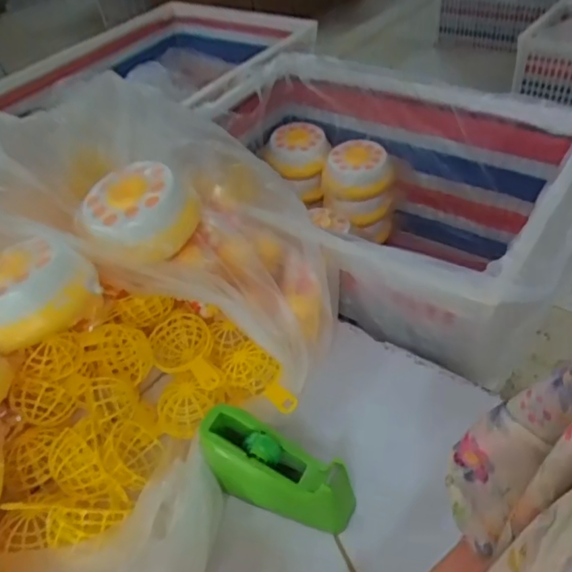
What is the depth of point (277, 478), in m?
0.629
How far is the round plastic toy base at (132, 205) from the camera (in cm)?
81.8
